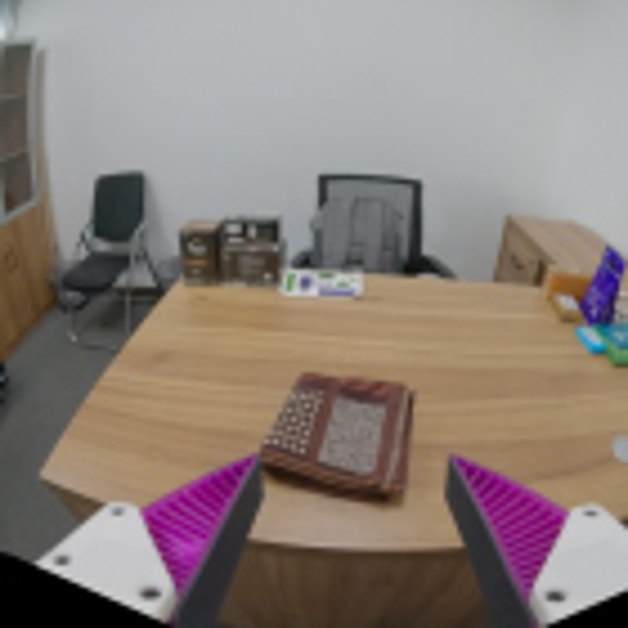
Q1. Please tell me the depth of the spot at column 437, row 231 as seen from the camera. Use metres. Number only.
A1. 2.00

Q2. The spot at column 325, row 208 vs the spot at column 468, row 118: is the first one nearer the camera?
A2. Yes

Q3. Length of the straight line joining the spot at column 616, row 235 and the spot at column 437, row 231 in metres? Number only.
A3. 0.95

Q4. Judge whether the spot at column 441, row 29 lies more than 0.64m away from the camera.
A4. Yes

Q5. Can you measure the spot at column 213, row 100 to the spot at column 441, row 29 in metres? Number only.
A5. 1.20

Q6. Is distance camera to the spot at column 213, row 100 smaller than 0.8m?
A6. No

Q7. Measure the straight-line distance from the spot at column 468, row 118 to the spot at column 56, row 275. Use metres. Number only.
A7. 2.66

